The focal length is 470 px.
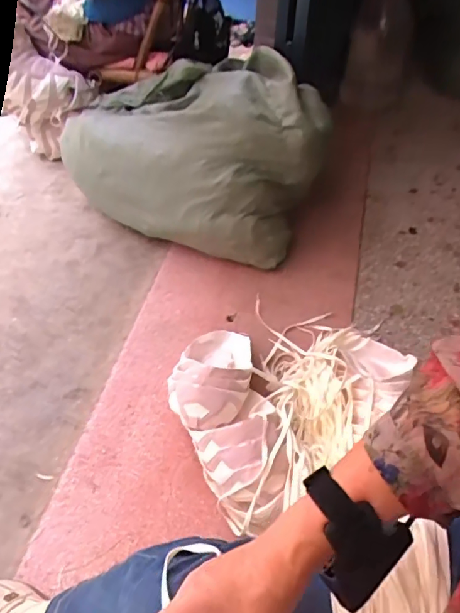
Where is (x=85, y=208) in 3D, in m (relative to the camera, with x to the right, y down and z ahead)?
(-0.447, -0.303, 1.443)

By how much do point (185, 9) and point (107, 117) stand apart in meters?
0.443

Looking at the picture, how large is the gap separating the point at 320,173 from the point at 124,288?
59.1 centimetres

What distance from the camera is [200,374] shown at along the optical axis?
85.5cm

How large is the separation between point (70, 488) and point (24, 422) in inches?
7.82

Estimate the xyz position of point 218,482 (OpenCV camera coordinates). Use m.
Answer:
(-0.020, 0.298, 0.790)

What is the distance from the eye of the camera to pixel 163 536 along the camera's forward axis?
0.835 m

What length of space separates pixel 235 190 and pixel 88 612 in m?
0.865

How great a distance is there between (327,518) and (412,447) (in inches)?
2.87

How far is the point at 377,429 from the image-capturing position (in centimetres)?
32.6

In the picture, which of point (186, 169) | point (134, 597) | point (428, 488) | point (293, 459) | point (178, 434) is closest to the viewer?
point (428, 488)

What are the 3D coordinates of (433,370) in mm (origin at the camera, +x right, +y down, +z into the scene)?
(160, 50, 366)

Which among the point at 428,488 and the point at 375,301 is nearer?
the point at 428,488

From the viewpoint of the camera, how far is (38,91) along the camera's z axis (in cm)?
142.6

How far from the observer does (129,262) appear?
1.299 m

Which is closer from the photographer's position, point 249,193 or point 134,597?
point 134,597

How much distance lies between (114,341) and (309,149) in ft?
2.139

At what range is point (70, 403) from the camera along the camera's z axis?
3.304ft

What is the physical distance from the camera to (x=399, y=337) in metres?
1.103

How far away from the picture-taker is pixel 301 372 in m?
1.014

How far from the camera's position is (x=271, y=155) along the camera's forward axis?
112.2 centimetres

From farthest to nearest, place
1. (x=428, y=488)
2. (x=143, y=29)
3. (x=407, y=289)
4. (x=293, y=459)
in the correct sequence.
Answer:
(x=143, y=29) > (x=407, y=289) > (x=293, y=459) > (x=428, y=488)
